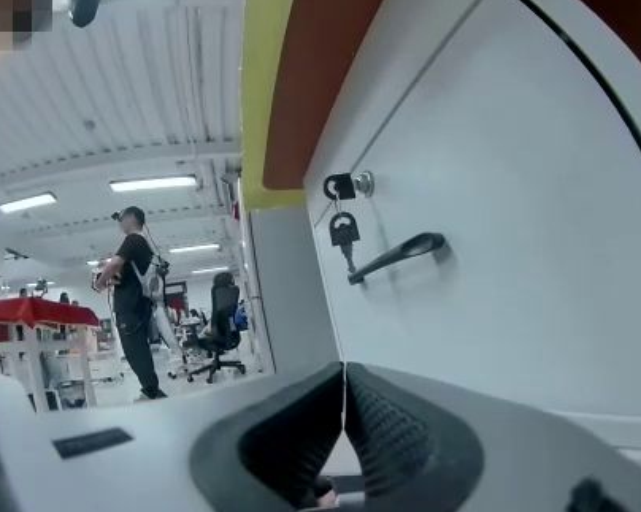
### Which object has the greater depth, point column 183, row 113 or point column 546, row 246?
A) point column 546, row 246 B) point column 183, row 113
B

### Please tell me the depth of point column 276, row 141 as seen from the camera.
A) 16.3 centimetres B) 25.8 centimetres
B

### Based on this photo, what's the distance between the key at column 341, row 229 and point column 183, row 113?
A) 167.1 centimetres B) 315.4 centimetres
B

### Which is the far one, the key at column 341, row 229 or point column 416, row 210?
A) the key at column 341, row 229 B) point column 416, row 210
A

### Estimate the true distance between point column 546, row 246 and point column 199, row 332.
A) 309.6 centimetres B) 657.1 centimetres
A

### does the camera sit more than 32 centimetres from point column 414, row 191
A) No B) Yes
A

### What depth does the camera see point column 441, row 84 at?
A) 17.0 centimetres B) 3.0 centimetres C) 5.3 centimetres D) 9.5 centimetres
D

